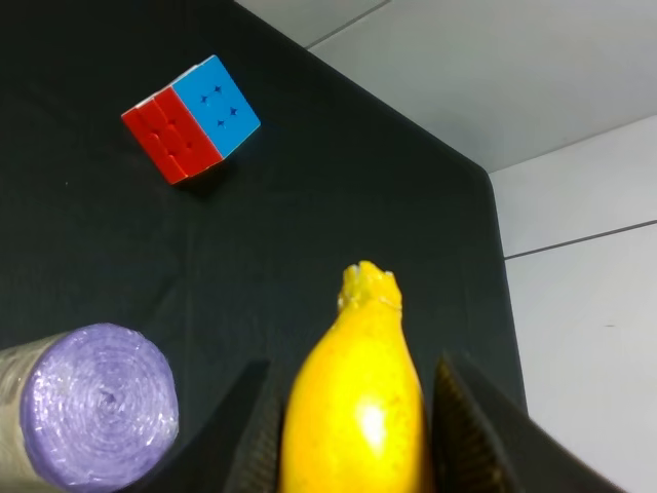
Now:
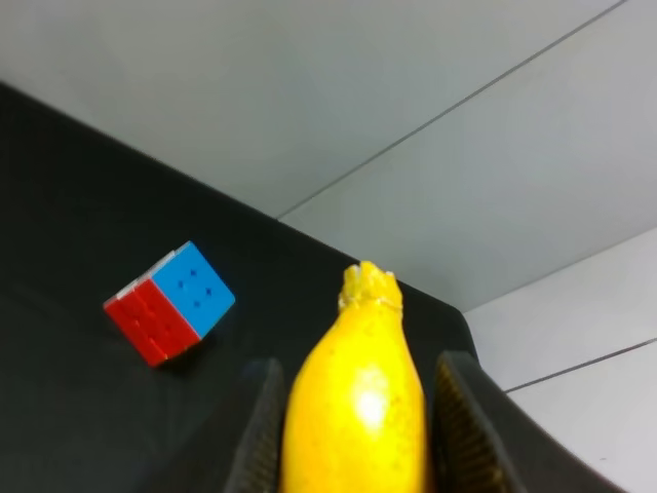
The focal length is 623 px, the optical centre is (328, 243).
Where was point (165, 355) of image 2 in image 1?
[185, 174]
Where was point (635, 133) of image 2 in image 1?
out of view
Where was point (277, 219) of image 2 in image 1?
[306, 48]
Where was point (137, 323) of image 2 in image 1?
[156, 137]
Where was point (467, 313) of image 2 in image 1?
[493, 174]
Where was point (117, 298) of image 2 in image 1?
[136, 107]
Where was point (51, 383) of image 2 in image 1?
[68, 188]
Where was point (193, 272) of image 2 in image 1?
[217, 88]
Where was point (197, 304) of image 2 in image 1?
[221, 123]
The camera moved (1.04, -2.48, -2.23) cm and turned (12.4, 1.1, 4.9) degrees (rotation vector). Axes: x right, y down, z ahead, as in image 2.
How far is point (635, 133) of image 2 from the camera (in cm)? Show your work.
In image 1: out of view, so can't triangulate
Depth ≈ 61.1 cm
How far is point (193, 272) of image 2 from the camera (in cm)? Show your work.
In image 1: (217, 88)
Lens distortion: small
With the camera's turn undone = (217, 88) rotated by (-12.4, -1.1, -4.9) degrees = (201, 236)
Parallax in y = 236 - 272 = -36 px
Pixels from centre = 236 - 243 = -7 px
Depth = (focal length × move down - pixels from centre × move ahead) / parallax = (623 × (-2.48) - (-7) × (-2.23)) / (-36) = (-1545.04 - 15.61) / (-36) = -1560.65 / (-36) = 43.4 cm
